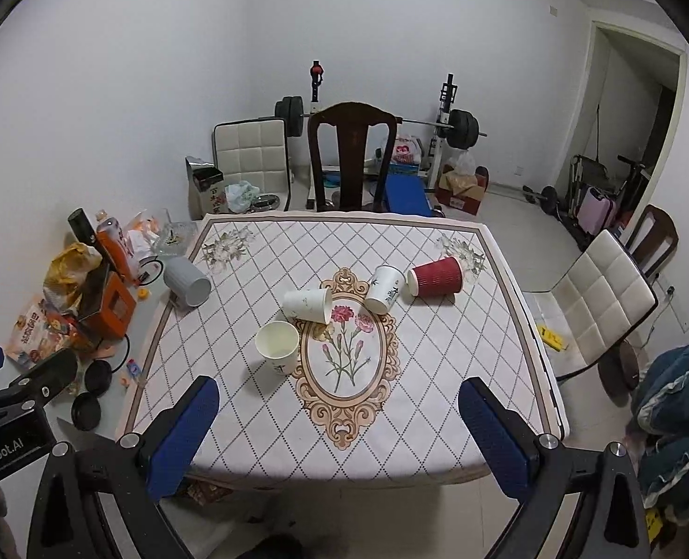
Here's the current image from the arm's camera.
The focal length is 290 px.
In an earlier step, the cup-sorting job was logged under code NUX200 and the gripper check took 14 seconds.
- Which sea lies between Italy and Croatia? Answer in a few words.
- The Adriatic Sea
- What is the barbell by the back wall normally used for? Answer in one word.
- Weightlifting
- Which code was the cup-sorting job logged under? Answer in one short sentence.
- The cup-sorting job was logged under code NUX200.
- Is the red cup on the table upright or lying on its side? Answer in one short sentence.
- The red cup is lying on its side.
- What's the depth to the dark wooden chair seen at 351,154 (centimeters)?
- The z-distance from the camera to the dark wooden chair seen at 351,154 is 131.2 cm.
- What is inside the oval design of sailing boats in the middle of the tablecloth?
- The oval design in the middle of the tablecloth shows flowers, not sailing boats.
